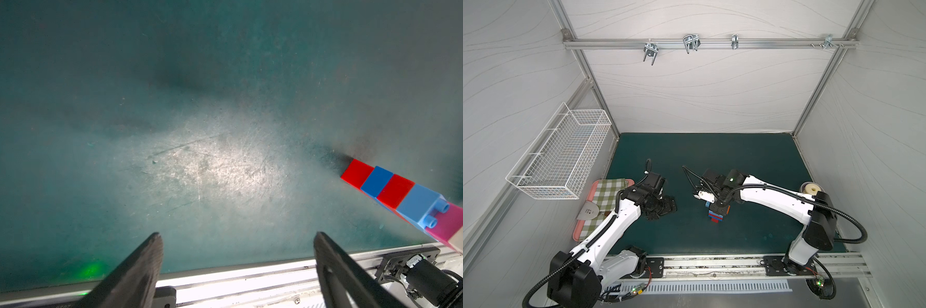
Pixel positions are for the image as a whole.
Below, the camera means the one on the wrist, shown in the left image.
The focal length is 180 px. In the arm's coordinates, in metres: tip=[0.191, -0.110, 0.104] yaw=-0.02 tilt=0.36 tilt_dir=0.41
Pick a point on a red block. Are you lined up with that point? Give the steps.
Red block: at (388, 189)
Spot straight below the gripper: (208, 171)
Offset right in the image ≈ 0.176 m
Offset up in the image ≈ -0.018 m
Image right, in the arm's axes = (cos(yaw), sin(yaw)) = (cos(-0.02), sin(-0.02)) = (1.000, -0.020)
Image up, in the arm's axes = (-sin(yaw), cos(yaw)) = (0.020, 1.000)
Move = offset right × image right + offset up × image up = 0.176 × (1.000, -0.020) + (-0.018) × (0.020, 1.000) = (0.176, -0.022) m
Goal = tip + move = (0.191, -0.110) + (0.176, -0.022) = (0.367, -0.132) m
Length of the move = √(0.176² + (-0.022)²) = 0.177 m
Lined up (within 0.02 m)? 0.177 ≥ 0.02, so no
